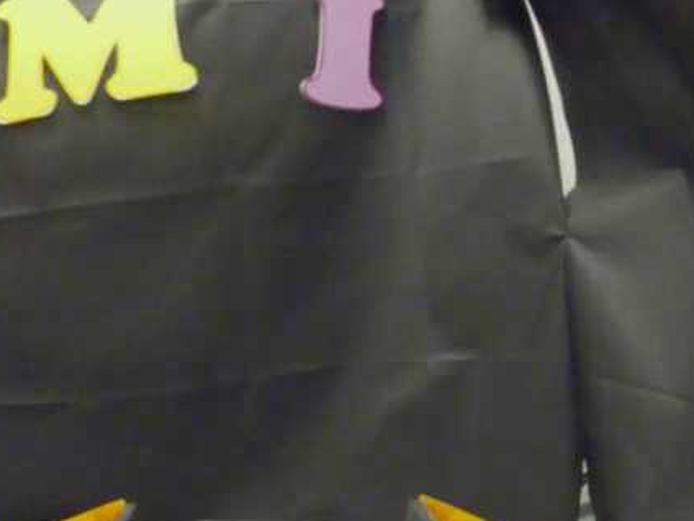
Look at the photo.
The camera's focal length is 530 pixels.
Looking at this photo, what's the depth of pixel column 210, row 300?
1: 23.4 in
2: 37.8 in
2
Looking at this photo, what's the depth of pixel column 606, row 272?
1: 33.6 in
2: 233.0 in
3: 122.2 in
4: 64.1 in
1
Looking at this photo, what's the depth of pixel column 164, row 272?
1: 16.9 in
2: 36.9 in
2
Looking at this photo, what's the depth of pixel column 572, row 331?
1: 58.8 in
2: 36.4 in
2
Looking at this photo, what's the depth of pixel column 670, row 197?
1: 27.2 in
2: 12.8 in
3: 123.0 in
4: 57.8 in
1
